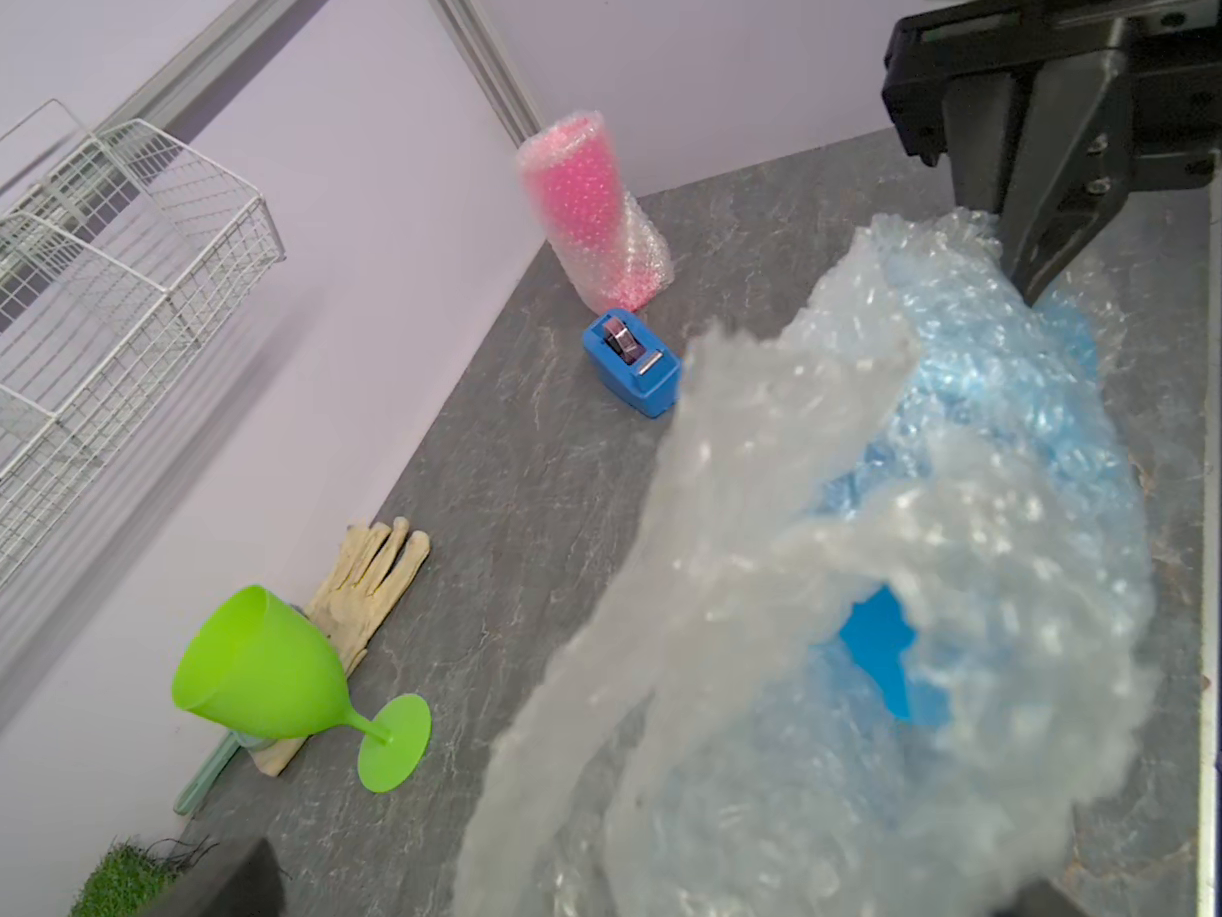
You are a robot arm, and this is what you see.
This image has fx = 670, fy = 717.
What width must the gripper clear to close on the bubble wrap at x=607, y=244?
9.3 cm
Let me know the depth of the bubble wrap at x=607, y=244.
68.5 cm
